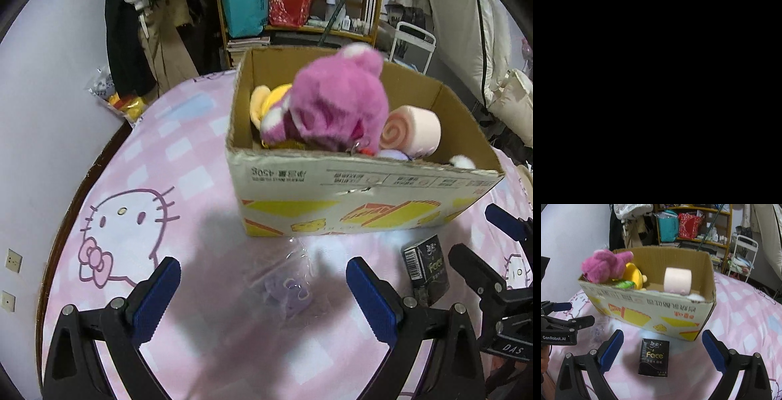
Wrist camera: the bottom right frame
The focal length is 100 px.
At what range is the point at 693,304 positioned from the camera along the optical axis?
0.324 feet

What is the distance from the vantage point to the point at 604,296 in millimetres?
149

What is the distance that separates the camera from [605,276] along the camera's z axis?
153mm

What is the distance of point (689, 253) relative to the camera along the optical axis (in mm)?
189

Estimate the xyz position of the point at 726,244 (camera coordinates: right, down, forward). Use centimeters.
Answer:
(57.6, -51.6, 65.9)

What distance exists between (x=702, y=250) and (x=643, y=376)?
105.9cm

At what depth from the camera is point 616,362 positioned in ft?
0.496

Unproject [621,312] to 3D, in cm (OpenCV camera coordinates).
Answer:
(-7.2, 1.9, 17.1)

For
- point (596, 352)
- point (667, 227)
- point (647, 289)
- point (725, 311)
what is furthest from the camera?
point (667, 227)

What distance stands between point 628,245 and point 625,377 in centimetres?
110.4

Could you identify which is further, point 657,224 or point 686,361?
point 657,224

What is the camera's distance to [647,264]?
9.58 inches

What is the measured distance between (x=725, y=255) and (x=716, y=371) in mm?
970

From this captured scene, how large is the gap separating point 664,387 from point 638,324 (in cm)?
12.4

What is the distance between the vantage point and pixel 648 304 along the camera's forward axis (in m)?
0.122

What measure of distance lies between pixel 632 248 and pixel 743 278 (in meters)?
1.192

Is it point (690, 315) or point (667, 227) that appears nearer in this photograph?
point (690, 315)

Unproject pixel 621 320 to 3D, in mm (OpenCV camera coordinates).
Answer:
(-87, 39, 204)

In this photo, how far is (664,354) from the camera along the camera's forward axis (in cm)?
14.7

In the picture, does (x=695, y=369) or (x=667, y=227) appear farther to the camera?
(x=667, y=227)

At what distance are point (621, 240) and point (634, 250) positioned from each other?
851 mm

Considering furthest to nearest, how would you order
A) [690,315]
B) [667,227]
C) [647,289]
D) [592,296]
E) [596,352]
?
1. [667,227]
2. [647,289]
3. [592,296]
4. [690,315]
5. [596,352]

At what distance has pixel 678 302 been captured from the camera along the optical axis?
0.103 meters
